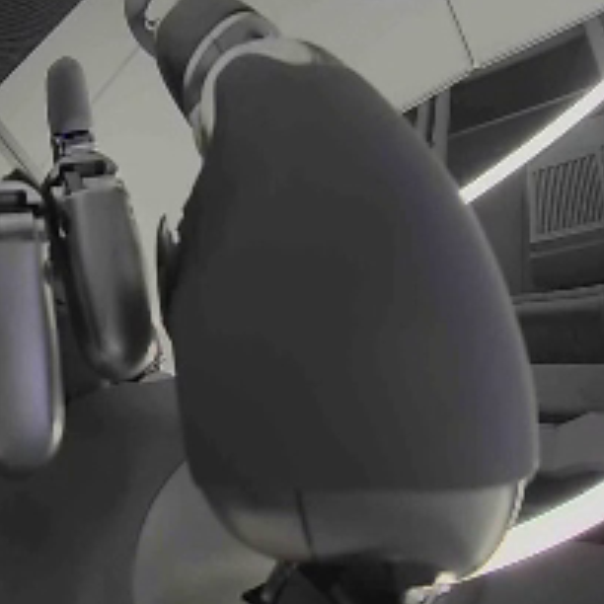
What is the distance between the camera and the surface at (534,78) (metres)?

2.64 m

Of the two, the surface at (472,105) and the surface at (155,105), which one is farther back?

the surface at (472,105)

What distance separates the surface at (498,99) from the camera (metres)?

2.73 m

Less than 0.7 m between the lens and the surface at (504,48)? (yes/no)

no

